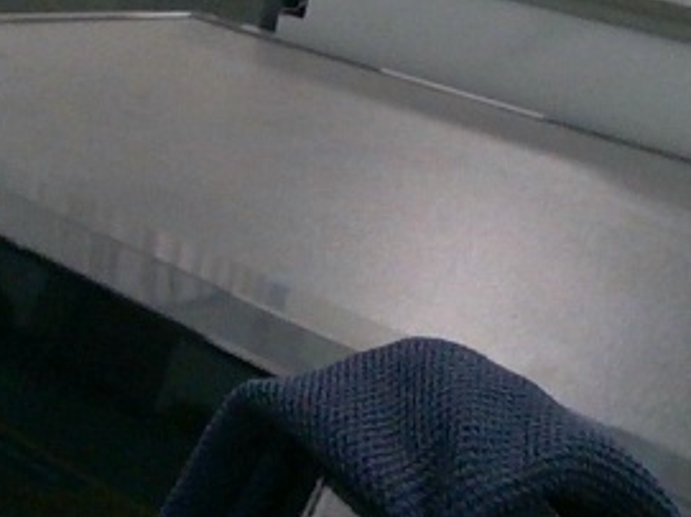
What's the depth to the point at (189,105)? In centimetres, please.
That's 60.1 cm.
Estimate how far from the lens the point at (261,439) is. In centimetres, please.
9.8 cm or so.
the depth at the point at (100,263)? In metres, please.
Somewhere near 0.350 m.
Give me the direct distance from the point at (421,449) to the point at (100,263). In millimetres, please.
About 280 mm.
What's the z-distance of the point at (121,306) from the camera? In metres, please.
0.327 m, roughly.
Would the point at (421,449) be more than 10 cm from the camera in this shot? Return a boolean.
false
